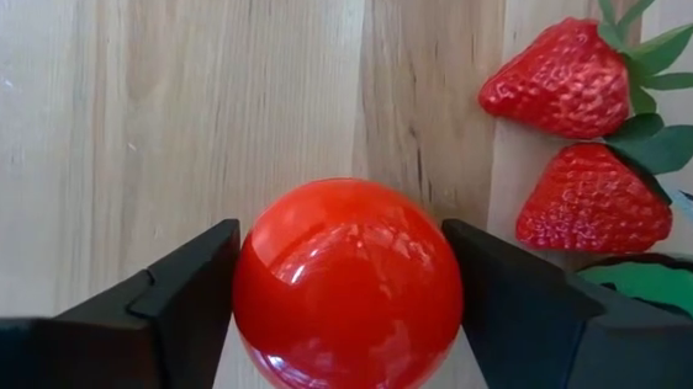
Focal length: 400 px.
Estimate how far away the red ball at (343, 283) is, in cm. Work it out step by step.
Real size ≈ 5.0 cm
Edges: (234, 283), (460, 283)
Size in the image = 460 - 234 = 226 px
Depth = focal length × real size / size in the image = 400 × 5.0 / 226 = 8.8 cm
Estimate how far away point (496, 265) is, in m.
0.080
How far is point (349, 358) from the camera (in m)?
0.082
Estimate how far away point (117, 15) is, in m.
0.121
